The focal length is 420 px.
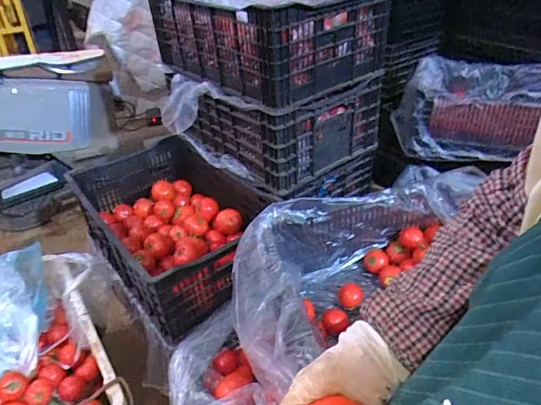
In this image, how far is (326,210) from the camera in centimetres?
104.4

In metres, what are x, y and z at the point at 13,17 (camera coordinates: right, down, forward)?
(-1.047, -0.754, 1.668)

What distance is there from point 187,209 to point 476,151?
997mm

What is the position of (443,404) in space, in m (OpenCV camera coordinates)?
(0.101, 0.118, 0.247)

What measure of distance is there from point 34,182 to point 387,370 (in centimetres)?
180.5

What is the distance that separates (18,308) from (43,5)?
75.12 inches

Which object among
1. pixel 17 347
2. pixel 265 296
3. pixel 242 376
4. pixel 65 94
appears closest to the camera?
pixel 265 296

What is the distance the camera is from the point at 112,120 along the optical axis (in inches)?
75.49

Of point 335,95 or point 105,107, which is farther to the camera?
point 105,107

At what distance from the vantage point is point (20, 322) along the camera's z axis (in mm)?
1069

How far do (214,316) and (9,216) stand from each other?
1.333 metres

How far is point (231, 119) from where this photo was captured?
1105 millimetres

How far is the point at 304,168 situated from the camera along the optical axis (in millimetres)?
1115

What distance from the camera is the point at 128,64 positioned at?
1813 millimetres

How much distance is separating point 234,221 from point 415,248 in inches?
20.04

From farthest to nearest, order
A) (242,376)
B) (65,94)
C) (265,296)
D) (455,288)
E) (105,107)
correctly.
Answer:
(105,107) > (65,94) > (242,376) > (265,296) > (455,288)

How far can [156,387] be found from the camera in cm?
117.0

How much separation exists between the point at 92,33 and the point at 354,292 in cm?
138.3

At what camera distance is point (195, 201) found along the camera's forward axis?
137.4cm

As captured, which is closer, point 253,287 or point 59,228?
point 253,287

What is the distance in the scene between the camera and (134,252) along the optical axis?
42.86 inches

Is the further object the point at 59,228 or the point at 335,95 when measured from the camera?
the point at 59,228

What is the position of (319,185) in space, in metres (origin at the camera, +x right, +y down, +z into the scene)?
(0.140, -0.048, 1.190)
